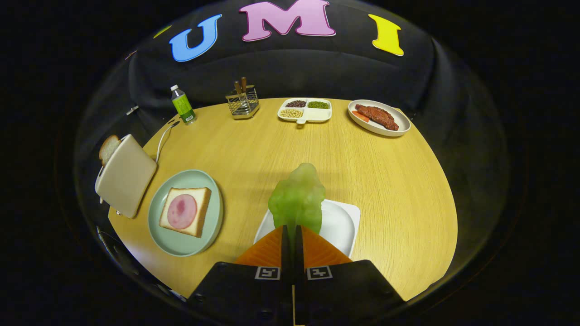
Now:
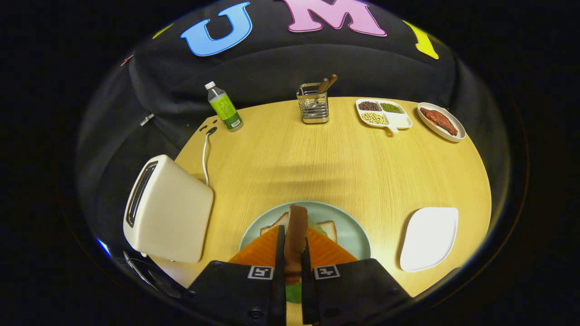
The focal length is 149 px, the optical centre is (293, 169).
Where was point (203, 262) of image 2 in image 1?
[140, 218]
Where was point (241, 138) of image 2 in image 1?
[189, 130]
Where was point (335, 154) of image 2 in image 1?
[239, 142]
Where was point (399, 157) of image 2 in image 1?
[296, 146]
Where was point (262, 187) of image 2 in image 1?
[184, 164]
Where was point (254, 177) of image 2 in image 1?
[182, 158]
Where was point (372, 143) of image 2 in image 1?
[276, 134]
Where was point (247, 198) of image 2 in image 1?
[173, 172]
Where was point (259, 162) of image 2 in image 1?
[190, 148]
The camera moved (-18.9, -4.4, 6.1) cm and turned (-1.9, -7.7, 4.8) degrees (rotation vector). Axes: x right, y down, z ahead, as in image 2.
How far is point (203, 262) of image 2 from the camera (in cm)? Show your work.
In image 1: (140, 218)
Lens distortion: too large to triangulate
Estimated depth ≈ 20.4 cm
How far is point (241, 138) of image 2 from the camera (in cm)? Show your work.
In image 1: (189, 130)
Lens distortion: too large to triangulate
Estimated depth ≈ 43.6 cm
